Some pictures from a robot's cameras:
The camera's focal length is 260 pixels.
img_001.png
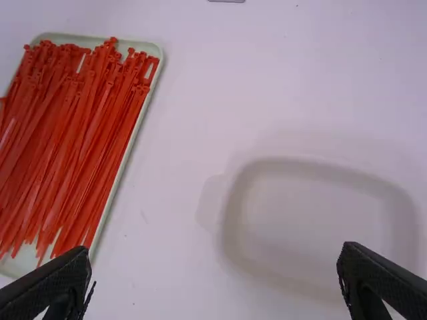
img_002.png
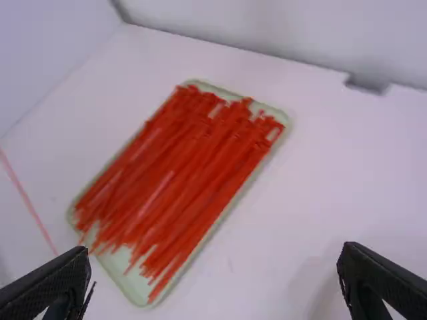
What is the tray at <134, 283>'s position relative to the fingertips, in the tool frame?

left: 118 mm, then down: 251 mm, then forward: 194 mm

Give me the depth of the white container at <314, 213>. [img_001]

295 mm

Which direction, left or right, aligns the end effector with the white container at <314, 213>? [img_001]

right

